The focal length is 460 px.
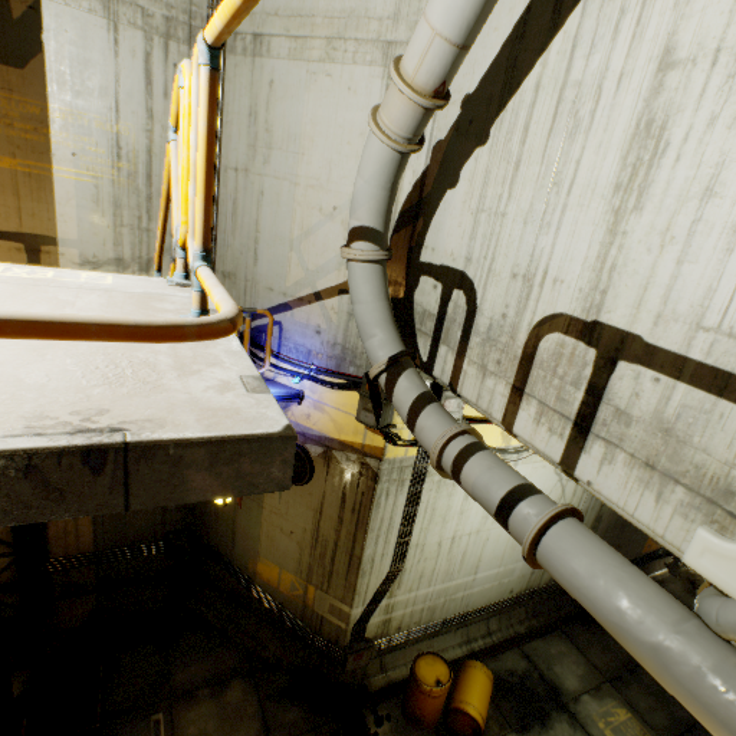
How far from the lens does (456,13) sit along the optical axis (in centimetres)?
384

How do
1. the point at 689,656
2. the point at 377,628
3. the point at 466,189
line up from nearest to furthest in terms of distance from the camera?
1. the point at 689,656
2. the point at 466,189
3. the point at 377,628

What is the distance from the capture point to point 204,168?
230cm

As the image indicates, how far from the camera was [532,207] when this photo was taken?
4.55m

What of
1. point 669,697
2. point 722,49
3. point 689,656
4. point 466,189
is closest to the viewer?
point 689,656

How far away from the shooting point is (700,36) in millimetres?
3173

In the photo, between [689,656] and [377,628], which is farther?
[377,628]

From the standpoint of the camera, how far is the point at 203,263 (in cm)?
240

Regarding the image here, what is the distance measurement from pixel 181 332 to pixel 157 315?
129cm

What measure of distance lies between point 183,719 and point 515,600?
7.58 metres

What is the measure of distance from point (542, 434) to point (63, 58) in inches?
322

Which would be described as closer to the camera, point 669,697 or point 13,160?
point 13,160

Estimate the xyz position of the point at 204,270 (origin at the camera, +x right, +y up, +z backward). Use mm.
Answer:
(-770, 457, -2286)

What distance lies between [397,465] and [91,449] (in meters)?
6.70

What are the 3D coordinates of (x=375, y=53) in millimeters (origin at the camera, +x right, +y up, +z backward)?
(133, 4138, -6294)

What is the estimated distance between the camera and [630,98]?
11.9 ft

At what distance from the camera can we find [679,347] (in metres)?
3.23

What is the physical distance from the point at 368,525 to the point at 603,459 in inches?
199

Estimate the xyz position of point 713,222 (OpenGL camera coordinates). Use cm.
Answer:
(239, 100, -305)

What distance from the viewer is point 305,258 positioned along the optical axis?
751 centimetres

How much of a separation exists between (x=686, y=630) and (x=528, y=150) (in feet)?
14.1

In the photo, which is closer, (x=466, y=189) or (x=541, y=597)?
(x=466, y=189)

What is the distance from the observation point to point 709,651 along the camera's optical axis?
2.59 meters
